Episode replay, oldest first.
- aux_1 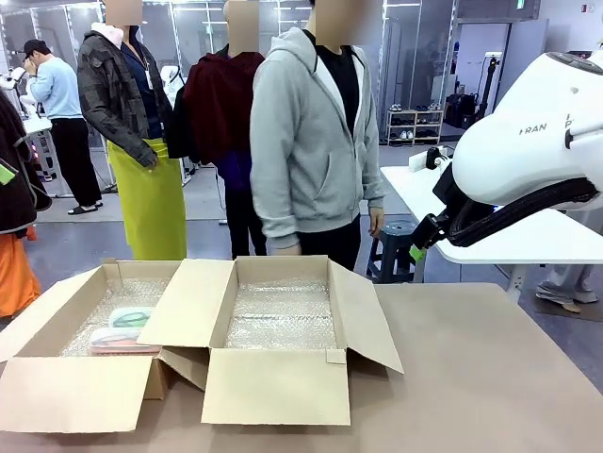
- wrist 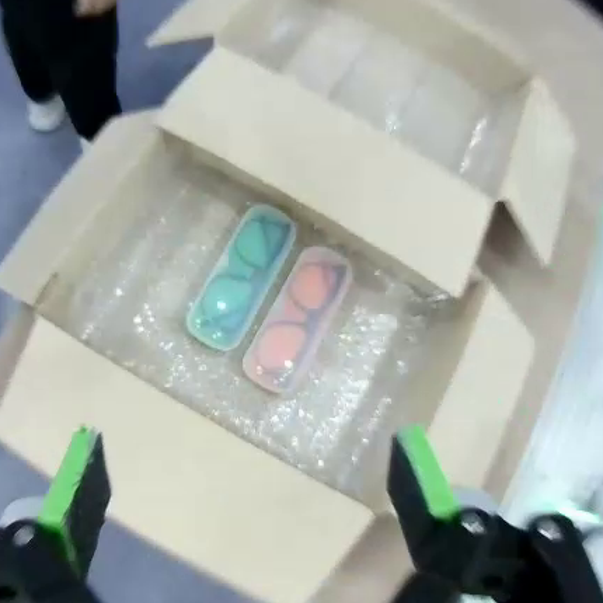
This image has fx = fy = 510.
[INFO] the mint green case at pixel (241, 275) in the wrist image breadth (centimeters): 6.2
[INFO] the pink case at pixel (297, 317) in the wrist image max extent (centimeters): 17.3
